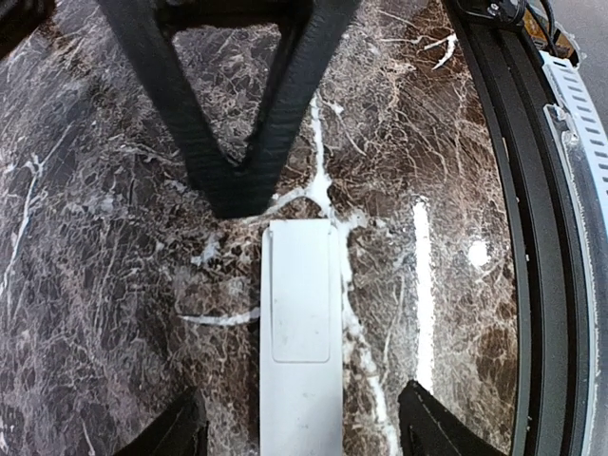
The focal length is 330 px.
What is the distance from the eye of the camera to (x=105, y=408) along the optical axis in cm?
14.3

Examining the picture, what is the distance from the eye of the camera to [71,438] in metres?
0.137

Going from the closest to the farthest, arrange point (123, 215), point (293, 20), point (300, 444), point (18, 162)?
1. point (293, 20)
2. point (300, 444)
3. point (123, 215)
4. point (18, 162)

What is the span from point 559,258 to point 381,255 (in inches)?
4.57

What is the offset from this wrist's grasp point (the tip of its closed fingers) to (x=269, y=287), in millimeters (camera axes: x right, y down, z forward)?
(-14, -29, 47)

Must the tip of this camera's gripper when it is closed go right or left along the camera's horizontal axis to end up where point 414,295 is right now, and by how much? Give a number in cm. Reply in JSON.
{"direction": "right", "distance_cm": 5.7}

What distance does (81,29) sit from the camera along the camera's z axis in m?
0.263

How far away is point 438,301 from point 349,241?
56 mm

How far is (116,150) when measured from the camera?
0.646ft

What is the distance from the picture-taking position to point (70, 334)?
0.158 metres

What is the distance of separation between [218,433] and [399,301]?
0.370 ft

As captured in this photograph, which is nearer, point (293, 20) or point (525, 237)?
point (293, 20)

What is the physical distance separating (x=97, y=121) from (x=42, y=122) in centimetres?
7.5

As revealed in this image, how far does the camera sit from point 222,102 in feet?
0.662

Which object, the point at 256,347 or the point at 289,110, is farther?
the point at 256,347

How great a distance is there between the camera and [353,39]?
214 mm

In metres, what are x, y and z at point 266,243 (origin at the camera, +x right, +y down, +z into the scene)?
(-0.013, 0.006, 0.146)

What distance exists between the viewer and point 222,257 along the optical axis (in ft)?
0.550

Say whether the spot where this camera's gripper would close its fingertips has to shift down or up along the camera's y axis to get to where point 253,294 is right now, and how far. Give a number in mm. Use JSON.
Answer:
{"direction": "up", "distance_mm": 21}

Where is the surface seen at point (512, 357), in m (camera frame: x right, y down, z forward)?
(0.116, 0.069, 0.138)

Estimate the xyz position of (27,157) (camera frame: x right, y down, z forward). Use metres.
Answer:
(-0.229, -0.061, 0.207)

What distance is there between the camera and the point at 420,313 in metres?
0.151

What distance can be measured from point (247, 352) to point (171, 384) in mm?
45

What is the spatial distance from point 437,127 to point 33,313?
290 millimetres

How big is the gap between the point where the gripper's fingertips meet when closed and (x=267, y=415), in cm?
4.1

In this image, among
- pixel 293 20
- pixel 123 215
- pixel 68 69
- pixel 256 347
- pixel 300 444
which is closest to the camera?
pixel 293 20

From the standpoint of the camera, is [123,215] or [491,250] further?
[123,215]
